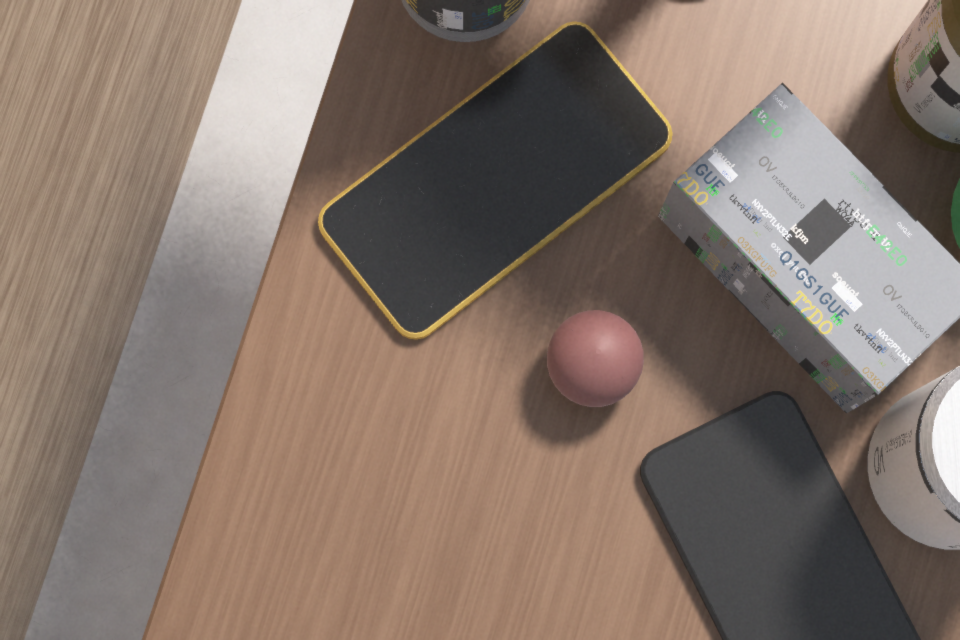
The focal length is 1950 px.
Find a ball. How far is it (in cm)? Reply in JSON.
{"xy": [595, 358], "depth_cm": 84.0}
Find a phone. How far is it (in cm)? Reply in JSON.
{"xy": [494, 180], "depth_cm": 88.7}
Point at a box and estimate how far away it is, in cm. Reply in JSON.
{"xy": [815, 249], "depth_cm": 82.0}
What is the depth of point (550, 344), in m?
0.857
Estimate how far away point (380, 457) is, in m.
0.875
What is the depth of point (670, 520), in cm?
86.3
